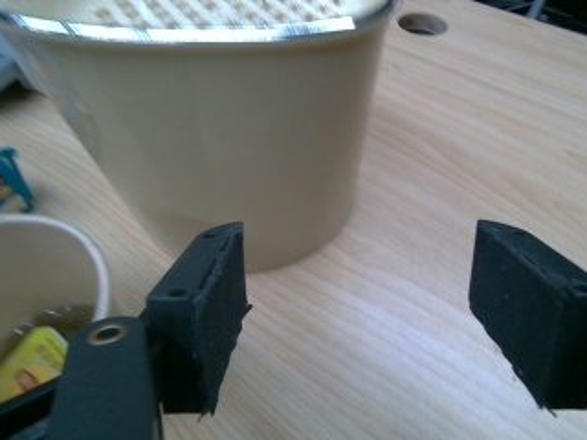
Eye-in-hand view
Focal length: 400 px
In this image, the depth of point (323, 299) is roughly 0.203 metres.
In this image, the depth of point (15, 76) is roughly 0.295 metres.
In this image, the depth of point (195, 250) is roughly 0.089 metres.
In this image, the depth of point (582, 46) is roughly 0.357 metres.
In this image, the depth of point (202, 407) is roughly 0.072 metres.
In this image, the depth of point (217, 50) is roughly 0.112 metres.
